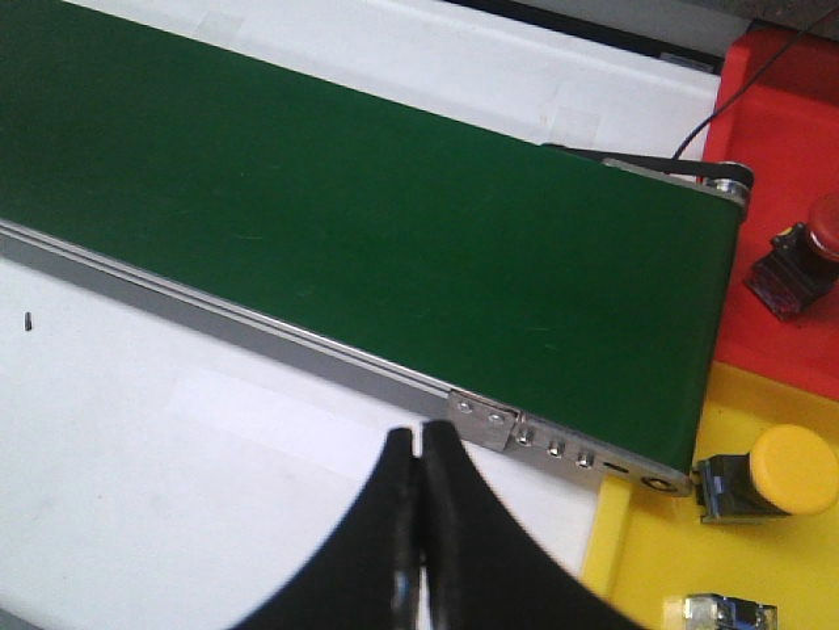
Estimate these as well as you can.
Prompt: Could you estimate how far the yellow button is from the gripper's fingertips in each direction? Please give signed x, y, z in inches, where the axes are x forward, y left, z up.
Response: (6.1, -6.1, -1.5)

